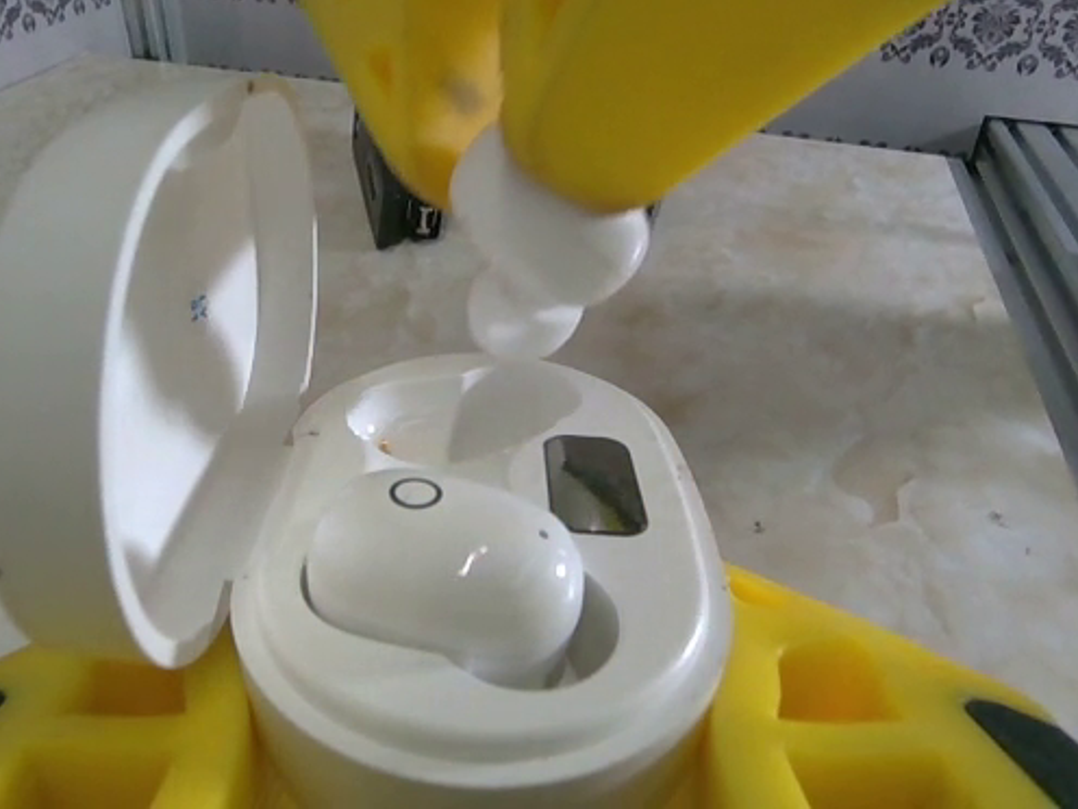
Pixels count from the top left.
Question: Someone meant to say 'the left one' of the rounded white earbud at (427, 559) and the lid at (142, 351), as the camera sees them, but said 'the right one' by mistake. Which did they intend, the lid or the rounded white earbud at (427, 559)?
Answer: the lid

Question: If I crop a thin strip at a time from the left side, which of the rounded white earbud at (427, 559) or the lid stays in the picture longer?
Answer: the rounded white earbud

